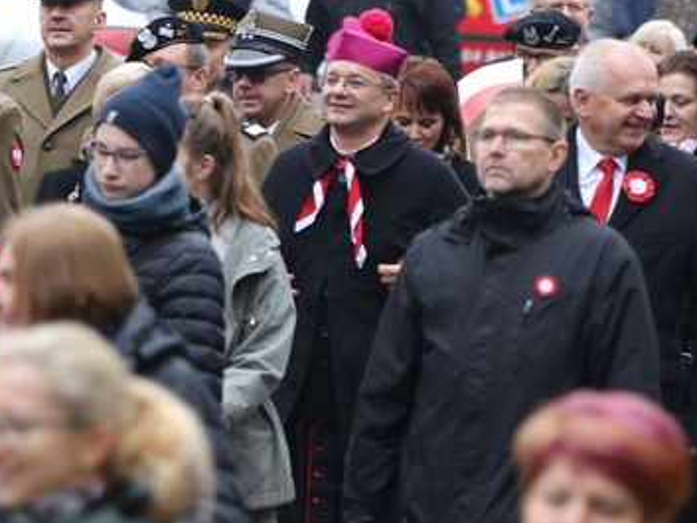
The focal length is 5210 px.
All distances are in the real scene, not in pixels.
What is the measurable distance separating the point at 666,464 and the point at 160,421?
916mm

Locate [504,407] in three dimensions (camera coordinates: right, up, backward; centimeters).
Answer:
(41, -38, -1372)

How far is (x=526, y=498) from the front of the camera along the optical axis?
29.7 ft

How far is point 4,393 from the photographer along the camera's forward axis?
8879 millimetres

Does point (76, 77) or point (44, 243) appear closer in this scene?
point (44, 243)

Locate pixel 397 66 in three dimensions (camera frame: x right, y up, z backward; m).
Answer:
(0.16, 0.64, -17.03)

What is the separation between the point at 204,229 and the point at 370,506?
1254 mm

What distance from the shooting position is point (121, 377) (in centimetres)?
911

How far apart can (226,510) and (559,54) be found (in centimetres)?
1086

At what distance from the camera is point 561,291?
13.8 m

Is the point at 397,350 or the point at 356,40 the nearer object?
the point at 397,350

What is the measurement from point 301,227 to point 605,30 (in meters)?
17.9

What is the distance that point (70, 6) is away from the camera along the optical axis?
20.1 meters

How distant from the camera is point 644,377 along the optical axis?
13.7 meters

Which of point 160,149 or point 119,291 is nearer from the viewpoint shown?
point 119,291

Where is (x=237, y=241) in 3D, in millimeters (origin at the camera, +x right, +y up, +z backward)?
(-327, 58, -15428)

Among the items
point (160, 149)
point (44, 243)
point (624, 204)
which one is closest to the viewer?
point (44, 243)

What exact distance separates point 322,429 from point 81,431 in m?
7.88

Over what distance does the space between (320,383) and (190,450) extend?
7.55 m

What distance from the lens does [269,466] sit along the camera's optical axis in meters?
15.2

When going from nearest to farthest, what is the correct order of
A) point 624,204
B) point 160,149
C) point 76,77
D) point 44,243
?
point 44,243, point 160,149, point 624,204, point 76,77

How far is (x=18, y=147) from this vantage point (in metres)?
18.6

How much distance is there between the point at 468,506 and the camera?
45.1 feet
